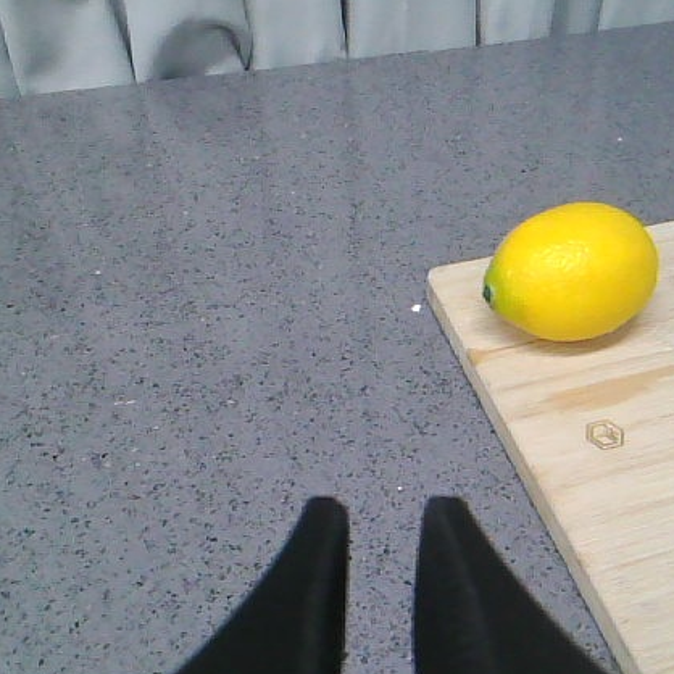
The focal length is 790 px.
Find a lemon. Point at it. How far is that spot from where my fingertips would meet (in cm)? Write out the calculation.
Where the fingertips would meet: at (383, 553), depth ≈ 11.6 cm
Lemon: at (573, 271), depth ≈ 36.1 cm
Forward = object depth - fingertip depth = 36.1 - 11.6 = 24.5 cm
Right of the fingertips ≈ 8.5 cm
Down from the fingertips ≈ -5.8 cm
Total distance = √(forward² + right² + down²) = √(24.5² + 8.5² + (-5.8)²) = 26.6 cm
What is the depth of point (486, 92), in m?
0.649
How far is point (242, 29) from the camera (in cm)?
65.9
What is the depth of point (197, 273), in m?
0.475
